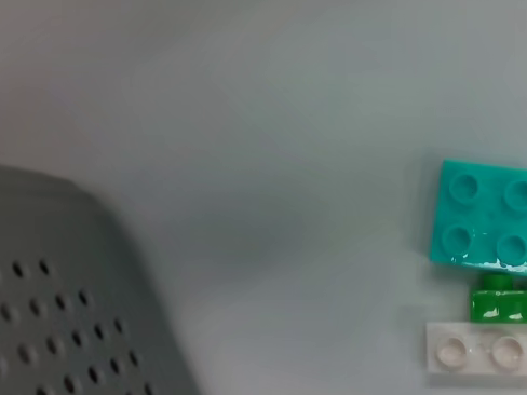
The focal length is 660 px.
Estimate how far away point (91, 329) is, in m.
0.174
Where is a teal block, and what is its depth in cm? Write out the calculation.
Location: (490, 206)
Endpoints: (482, 268), (496, 167)
Size in pixels = √((496 − 482)² + (268 − 167)²) = 102 px
Physical size ≈ 3.0 cm
Depth = focal length × physical size / size in pixels = 660 × 3.0 / 102 = 19.4 cm
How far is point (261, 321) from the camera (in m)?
0.214
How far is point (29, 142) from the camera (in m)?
0.232
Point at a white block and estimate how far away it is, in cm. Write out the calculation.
Location: (461, 349)
Endpoints: (480, 375), (481, 324)
Size in pixels = √((481 − 480)² + (375 − 324)²) = 51 px
Physical size ≈ 1.5 cm
Depth = focal length × physical size / size in pixels = 660 × 1.5 / 51 = 19.4 cm
